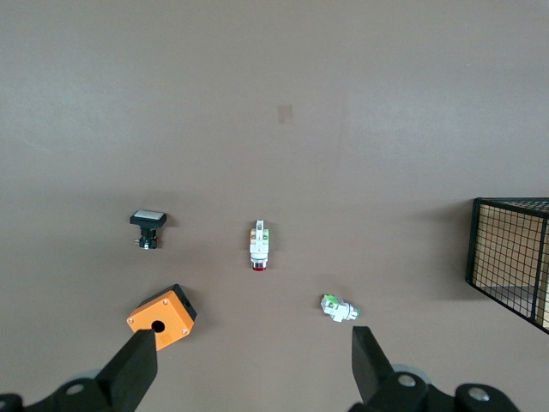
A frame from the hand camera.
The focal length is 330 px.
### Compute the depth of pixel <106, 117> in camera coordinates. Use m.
Roughly 0.533m.

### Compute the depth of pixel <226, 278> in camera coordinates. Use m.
Roughly 0.586m.

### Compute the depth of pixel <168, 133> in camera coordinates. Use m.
Roughly 0.541m.

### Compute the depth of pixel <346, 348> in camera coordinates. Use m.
Roughly 0.617m.

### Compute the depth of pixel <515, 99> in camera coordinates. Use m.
Roughly 0.551m.

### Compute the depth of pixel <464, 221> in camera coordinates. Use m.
Roughly 0.584m.

